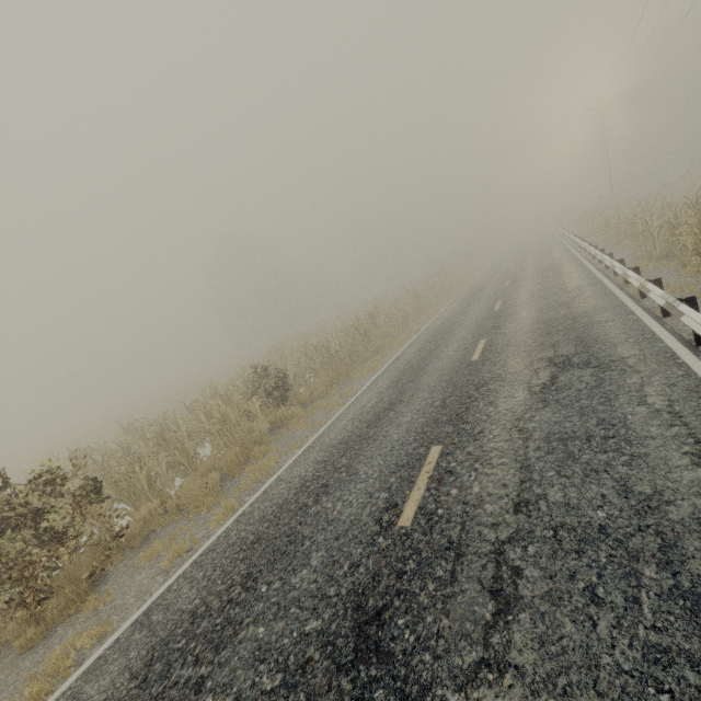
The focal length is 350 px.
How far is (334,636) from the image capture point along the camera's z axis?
320 centimetres

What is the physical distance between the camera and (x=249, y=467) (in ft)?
29.5

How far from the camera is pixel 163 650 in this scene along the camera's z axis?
12.9 feet

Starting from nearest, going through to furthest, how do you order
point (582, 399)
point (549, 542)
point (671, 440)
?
point (549, 542) → point (671, 440) → point (582, 399)

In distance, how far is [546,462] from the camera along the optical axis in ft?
14.2

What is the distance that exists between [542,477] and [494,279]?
2148 centimetres

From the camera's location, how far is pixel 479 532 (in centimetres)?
369

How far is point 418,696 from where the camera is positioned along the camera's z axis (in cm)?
251

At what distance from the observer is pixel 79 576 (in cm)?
623

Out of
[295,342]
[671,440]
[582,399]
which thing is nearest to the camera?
[671,440]

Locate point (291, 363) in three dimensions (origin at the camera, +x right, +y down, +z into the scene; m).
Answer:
(-2.67, 0.57, 15.98)

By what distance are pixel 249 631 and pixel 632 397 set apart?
18.8 ft

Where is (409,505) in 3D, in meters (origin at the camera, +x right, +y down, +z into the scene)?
(0.76, 2.01, 4.55)

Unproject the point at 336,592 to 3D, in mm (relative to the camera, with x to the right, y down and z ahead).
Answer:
(-144, 2537, 3682)

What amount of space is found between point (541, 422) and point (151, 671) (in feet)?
18.6

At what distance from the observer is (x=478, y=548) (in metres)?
3.52

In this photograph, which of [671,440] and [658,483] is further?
[671,440]

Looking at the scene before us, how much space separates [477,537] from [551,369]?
14.4 feet

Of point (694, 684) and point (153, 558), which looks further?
point (153, 558)

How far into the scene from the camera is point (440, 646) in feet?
9.07

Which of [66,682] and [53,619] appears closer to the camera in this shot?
[66,682]
